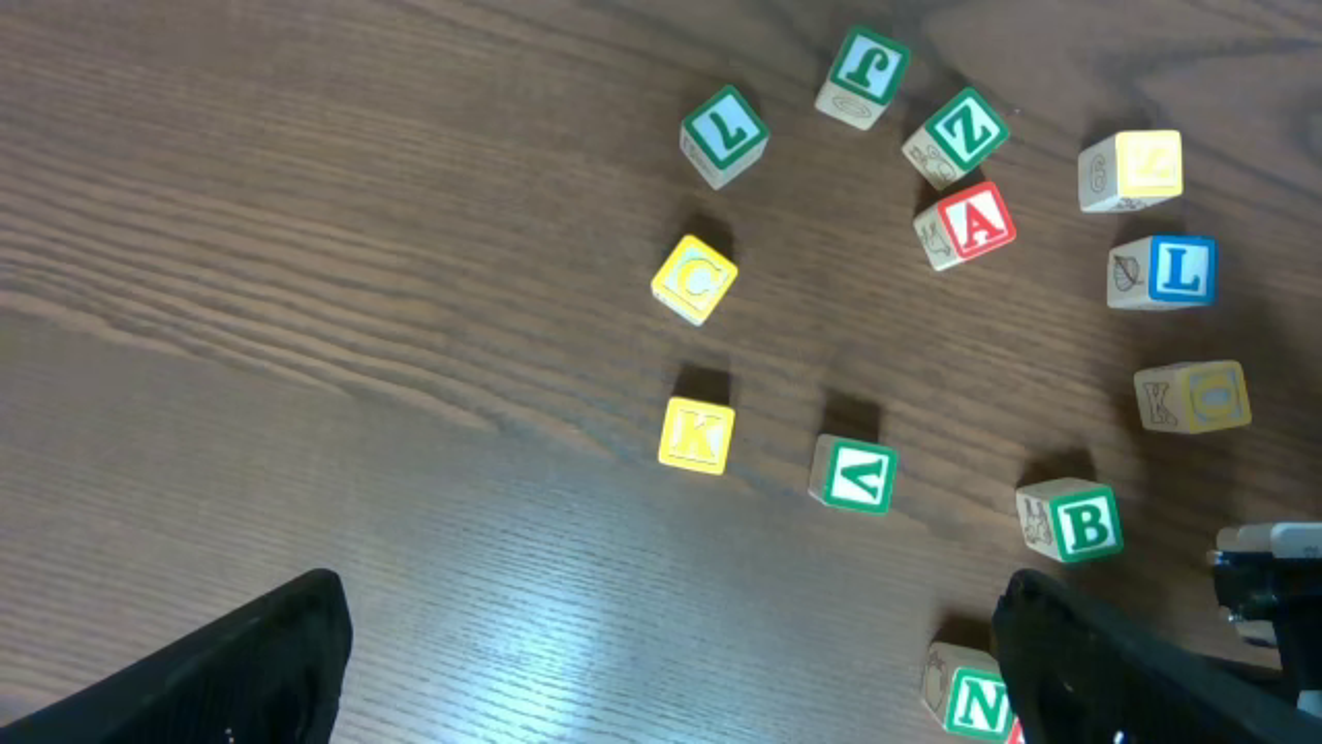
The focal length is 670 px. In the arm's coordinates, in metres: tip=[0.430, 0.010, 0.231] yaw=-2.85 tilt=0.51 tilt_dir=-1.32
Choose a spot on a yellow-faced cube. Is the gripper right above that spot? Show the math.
Yellow-faced cube: at (699, 422)
Going straight down, the gripper lands at: (652, 464)
Gap right in the image ≈ 0.021 m
Gap up in the image ≈ 0.022 m
Image right, in the arm's axes = (cos(yaw), sin(yaw)) = (cos(-2.85), sin(-2.85)) = (-0.958, -0.287)
Image up, in the arm's axes = (-sin(yaw), cos(yaw)) = (0.287, -0.958)
Move = gap right · image right + gap up · image up = 0.021 · (-0.958, -0.287) + 0.022 · (0.287, -0.958) = (-0.014, -0.027) m
Goal = tip + move = (0.430, 0.010) + (-0.014, -0.027) = (0.416, -0.017) m
Length of the move = √((-0.014)² + (-0.027)²) = 0.030 m
Lined up (within 0.02 m)? 0.030 ≥ 0.02, so no
